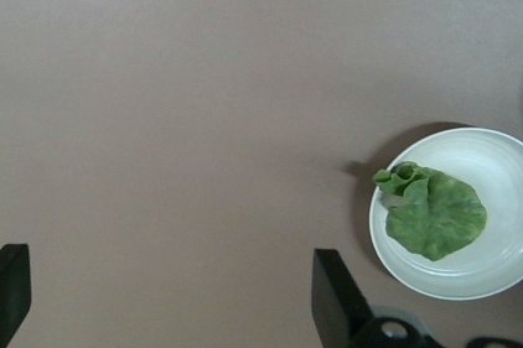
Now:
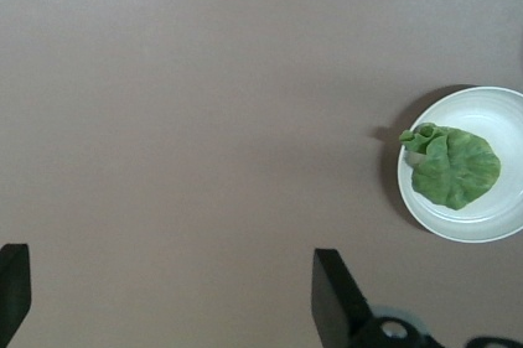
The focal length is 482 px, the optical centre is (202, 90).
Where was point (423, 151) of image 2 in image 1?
[400, 194]
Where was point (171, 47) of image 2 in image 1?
[129, 53]
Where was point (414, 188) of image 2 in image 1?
[388, 233]
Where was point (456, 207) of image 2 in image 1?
[433, 258]
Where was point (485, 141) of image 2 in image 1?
[471, 188]
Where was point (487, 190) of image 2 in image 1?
[470, 242]
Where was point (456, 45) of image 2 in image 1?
[448, 77]
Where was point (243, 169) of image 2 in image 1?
[199, 193]
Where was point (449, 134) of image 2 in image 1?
[431, 177]
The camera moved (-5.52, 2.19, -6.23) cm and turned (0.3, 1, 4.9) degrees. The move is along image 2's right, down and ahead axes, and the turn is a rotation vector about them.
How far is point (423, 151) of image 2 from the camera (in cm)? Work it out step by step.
Same point in image 1: (400, 194)
Lens distortion: small
Without the rotation = (400, 194) rotated by (-0.3, -1, -4.9) degrees = (399, 179)
Disparity in y = 179 - 151 = 28 px
Pixels from centre = 179 - 90 = 89 px
Depth = (focal length · move down - pixels from centre · move ahead) / disparity = (482 · 2.19 - 89 · (-6.23)) / 28 = (1055.58 - (-554.47)) / 28 = 1610.05 / 28 = 57.5 cm
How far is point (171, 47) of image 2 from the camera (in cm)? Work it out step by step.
Same point in image 1: (129, 53)
Lens distortion: small
Without the rotation = (129, 53) rotated by (-0.3, -1, -4.9) degrees = (118, 62)
Disparity in x = 118 - 171 = -53 px
Pixels from centre = 118 - 202 = -84 px
Depth = (focal length · move right - pixels from centre · move ahead) / disparity = (482 · (-5.52) - (-84) · (-6.23)) / (-53) = (-2660.64 - 523.32) / (-53) = -3183.96 / (-53) = 60.1 cm
